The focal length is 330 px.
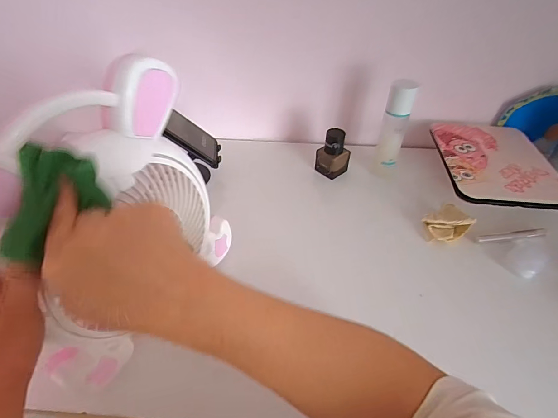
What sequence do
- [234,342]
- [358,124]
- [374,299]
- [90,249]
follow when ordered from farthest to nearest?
[374,299] → [358,124] → [234,342] → [90,249]

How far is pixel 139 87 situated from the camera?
298 mm

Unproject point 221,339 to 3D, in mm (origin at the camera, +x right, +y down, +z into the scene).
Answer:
(-38, 87, 222)

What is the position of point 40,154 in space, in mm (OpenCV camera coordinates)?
(-169, -39, 238)

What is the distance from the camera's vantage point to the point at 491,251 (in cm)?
50.8

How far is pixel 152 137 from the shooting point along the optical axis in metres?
0.32

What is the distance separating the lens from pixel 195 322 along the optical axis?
0.726 ft

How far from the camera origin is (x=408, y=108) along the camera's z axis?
541 millimetres

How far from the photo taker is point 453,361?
2.356ft

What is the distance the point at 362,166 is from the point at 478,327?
0.37 meters

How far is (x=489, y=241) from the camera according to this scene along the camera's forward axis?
20.39 inches

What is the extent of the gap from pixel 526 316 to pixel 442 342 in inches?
9.13

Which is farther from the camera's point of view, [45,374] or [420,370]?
[45,374]

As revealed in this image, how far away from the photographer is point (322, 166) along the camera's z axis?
618mm

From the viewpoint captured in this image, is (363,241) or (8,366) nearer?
(8,366)

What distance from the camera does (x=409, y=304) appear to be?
0.74 meters

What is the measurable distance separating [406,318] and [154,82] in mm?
702

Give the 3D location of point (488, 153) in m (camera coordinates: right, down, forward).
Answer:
(0.367, -0.098, 0.588)

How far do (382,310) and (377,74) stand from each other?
51.8 centimetres

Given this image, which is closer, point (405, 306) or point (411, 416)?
point (411, 416)

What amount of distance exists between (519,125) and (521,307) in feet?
1.35

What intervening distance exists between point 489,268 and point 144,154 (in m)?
0.54

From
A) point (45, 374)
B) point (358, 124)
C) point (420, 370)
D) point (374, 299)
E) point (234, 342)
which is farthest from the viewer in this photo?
point (374, 299)
